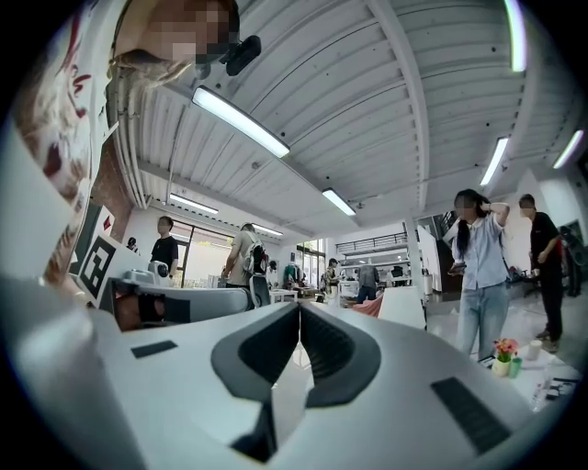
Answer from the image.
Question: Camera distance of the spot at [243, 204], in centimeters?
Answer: Around 357 cm

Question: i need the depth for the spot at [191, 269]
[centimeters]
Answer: Around 409 cm

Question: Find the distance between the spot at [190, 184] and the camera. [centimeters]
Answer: Around 261 cm

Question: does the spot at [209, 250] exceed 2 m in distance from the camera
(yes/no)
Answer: Yes

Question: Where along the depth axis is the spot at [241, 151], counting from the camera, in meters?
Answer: Around 2.01 m

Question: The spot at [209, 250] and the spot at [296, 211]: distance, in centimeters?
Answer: Around 358 cm

